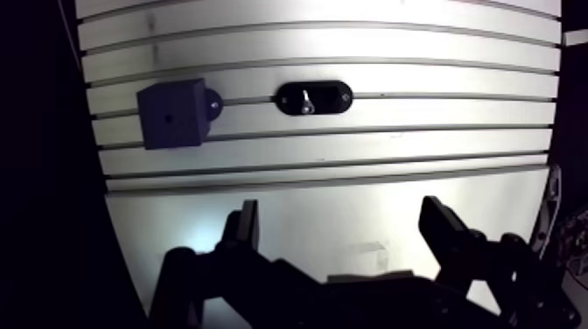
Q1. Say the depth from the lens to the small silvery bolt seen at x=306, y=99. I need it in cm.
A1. approximately 42.9cm

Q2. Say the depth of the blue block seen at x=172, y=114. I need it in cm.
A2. approximately 38.7cm

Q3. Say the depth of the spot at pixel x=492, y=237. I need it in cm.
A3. approximately 53.8cm

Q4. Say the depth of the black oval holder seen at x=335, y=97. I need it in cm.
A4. approximately 43.9cm

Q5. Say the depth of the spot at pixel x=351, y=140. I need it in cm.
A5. approximately 47.8cm

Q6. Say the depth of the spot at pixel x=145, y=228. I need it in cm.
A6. approximately 51.2cm

